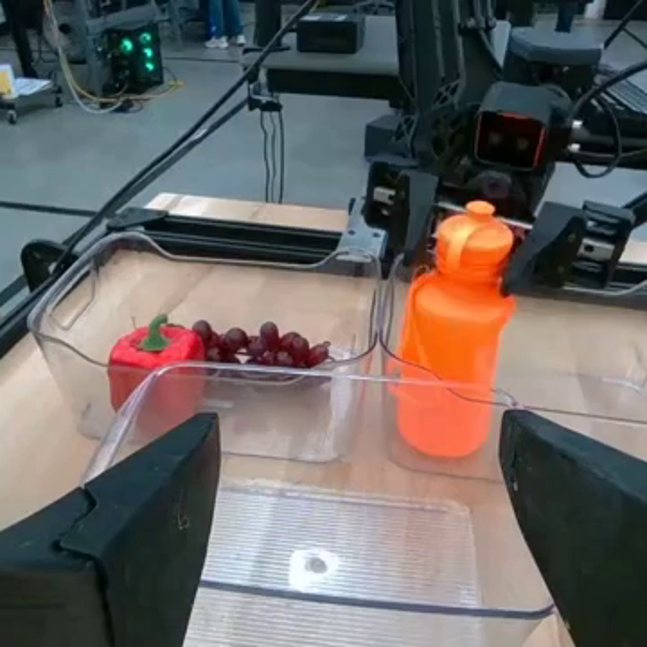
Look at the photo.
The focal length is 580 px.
In this picture, the wrinkled red pepper at (160,344) is positioned, with respect to the container at (367,554), to the left.
Toward the wrinkled red pepper at (160,344), the container at (367,554) must move in the image in this vertical direction: up.
